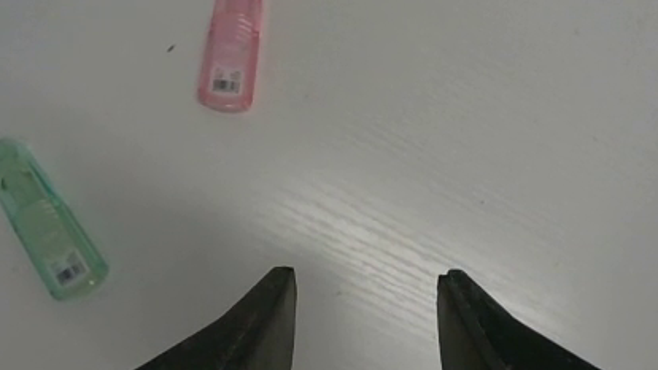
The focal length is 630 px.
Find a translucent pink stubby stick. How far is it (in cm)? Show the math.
Pixel: (226, 84)
Endpoints: (210, 27), (259, 34)
Size in the image = √((259 − 210)² + (34 − 27)²) = 49 px
True size ≈ 2.5 cm
Distance = focal length × true size / size in the image = 630 × 2.5 / 49 = 32.1 cm
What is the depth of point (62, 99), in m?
0.313
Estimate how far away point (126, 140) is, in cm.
31.4
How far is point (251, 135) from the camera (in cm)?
32.2
